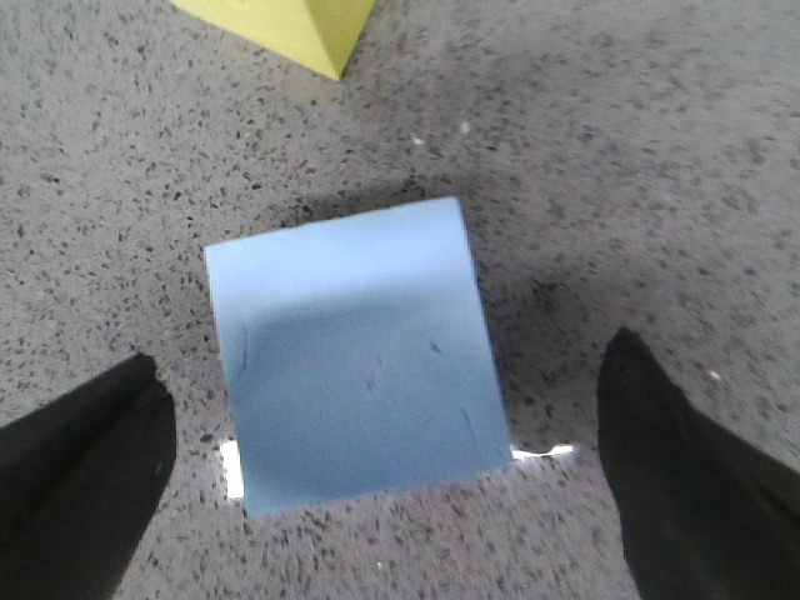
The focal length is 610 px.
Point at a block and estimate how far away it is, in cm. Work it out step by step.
Position in the image: (363, 378)
Endpoints: (332, 220), (381, 491)
Size in pixels = √((381 - 332)² + (491 - 220)²) = 275 px
Real size ≈ 5.9 cm
Depth = focal length · real size / size in pixels = 610 · 5.9 / 275 = 13.1 cm
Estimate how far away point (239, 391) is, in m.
0.134
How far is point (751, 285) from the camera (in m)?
0.187
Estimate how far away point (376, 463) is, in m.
0.132
